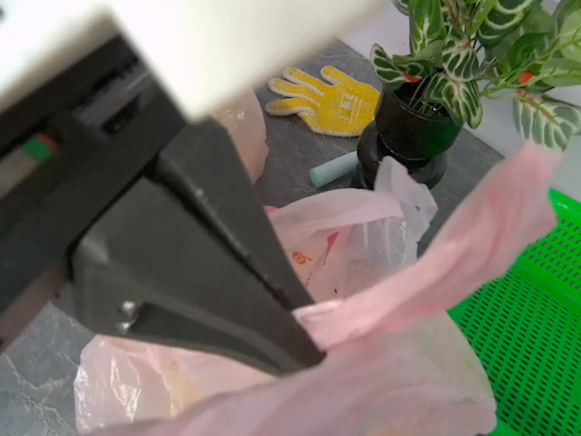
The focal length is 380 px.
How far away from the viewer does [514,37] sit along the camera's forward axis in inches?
10.42

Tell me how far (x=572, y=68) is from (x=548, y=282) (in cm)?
29.4

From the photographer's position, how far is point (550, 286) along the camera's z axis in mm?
465

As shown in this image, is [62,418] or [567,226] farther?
[567,226]

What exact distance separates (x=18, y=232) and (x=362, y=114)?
0.560 metres

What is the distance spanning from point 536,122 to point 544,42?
56 mm

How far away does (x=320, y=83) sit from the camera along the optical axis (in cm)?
61.6

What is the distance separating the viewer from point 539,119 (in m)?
0.295

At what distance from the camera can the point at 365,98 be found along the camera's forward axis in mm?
607

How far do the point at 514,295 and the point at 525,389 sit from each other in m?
0.102

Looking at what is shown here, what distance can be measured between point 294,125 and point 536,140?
1.120 feet

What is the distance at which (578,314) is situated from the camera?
449 mm

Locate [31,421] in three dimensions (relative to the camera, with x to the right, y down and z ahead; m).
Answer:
(-0.238, 0.174, 0.351)

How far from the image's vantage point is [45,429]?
1.142 ft

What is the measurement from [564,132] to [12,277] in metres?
0.334

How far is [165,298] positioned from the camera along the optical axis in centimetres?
7.8

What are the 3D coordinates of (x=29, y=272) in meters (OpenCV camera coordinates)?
(-0.046, 0.009, 0.067)

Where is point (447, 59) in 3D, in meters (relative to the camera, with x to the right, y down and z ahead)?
(0.115, -0.109, 0.276)

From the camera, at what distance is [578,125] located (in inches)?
10.48
